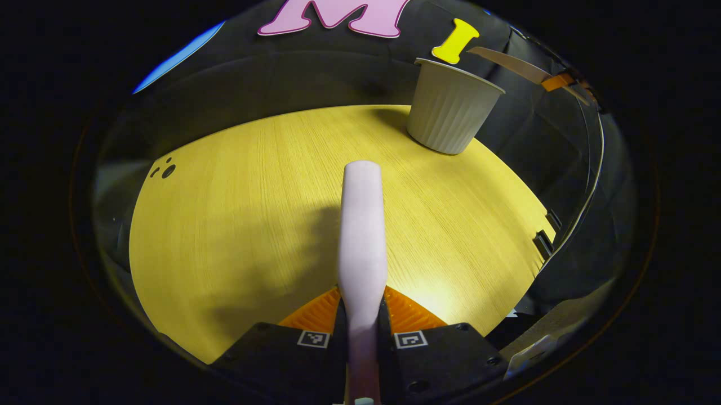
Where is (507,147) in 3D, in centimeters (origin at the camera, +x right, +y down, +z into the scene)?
(55.9, -25.1, 47.0)

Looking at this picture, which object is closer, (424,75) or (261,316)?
(261,316)

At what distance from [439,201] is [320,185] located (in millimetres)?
184

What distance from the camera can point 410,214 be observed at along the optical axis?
0.247m

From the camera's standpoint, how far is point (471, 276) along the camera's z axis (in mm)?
193

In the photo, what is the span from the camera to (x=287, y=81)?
0.278 m

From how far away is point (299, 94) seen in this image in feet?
1.087

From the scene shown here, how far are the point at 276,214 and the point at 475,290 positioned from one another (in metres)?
0.294

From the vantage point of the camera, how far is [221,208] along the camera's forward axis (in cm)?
21.5

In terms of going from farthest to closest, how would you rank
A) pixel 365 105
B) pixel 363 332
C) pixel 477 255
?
pixel 365 105, pixel 477 255, pixel 363 332

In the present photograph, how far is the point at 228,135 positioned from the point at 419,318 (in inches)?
19.88

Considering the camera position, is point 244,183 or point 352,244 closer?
point 352,244

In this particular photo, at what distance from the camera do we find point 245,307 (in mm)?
146

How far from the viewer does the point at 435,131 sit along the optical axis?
11.88 inches

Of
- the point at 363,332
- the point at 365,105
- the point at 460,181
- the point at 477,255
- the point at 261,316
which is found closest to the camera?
the point at 363,332

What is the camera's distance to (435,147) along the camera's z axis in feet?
1.082

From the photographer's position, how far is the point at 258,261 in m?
0.184

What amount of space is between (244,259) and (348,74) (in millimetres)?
459

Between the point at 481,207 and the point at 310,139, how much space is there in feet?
1.156

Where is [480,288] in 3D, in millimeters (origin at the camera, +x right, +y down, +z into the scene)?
(167, 128, 182)

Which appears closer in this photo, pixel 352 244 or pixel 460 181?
pixel 352 244

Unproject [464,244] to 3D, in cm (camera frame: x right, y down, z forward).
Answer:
(15.2, 6.2, 22.2)

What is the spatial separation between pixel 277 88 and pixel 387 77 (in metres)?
0.278
